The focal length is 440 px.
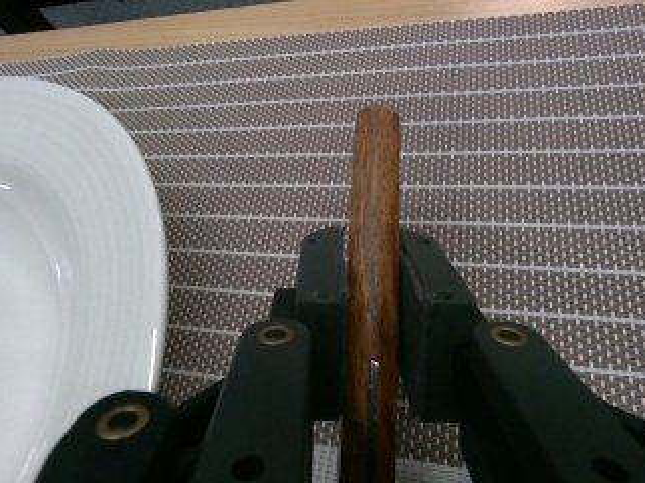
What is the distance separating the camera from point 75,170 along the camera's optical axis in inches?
4.94

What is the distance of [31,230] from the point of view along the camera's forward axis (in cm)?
14.1

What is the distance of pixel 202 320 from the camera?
126 mm

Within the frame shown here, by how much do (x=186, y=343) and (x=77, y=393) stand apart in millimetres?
32

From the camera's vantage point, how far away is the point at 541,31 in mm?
147

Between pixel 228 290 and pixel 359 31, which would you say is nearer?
pixel 228 290

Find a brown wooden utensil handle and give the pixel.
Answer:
(375,182)

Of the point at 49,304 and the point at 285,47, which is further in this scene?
the point at 285,47

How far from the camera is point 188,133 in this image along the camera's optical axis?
165mm

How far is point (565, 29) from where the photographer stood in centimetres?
14.5

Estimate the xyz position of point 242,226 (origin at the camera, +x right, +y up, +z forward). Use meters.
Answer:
(-0.025, 0.005, 0.139)

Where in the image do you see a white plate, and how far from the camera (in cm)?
[23, 250], 14.4 cm

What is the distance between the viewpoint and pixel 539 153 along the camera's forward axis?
0.411 feet

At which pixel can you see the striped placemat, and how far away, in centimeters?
(557, 202), 11.7 centimeters

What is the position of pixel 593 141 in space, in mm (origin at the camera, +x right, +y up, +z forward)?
(77, 28, 123)

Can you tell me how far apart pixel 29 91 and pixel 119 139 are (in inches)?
2.06

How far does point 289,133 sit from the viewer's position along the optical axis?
6.00 inches

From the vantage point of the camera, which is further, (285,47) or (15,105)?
(285,47)

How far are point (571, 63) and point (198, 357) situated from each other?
145 mm
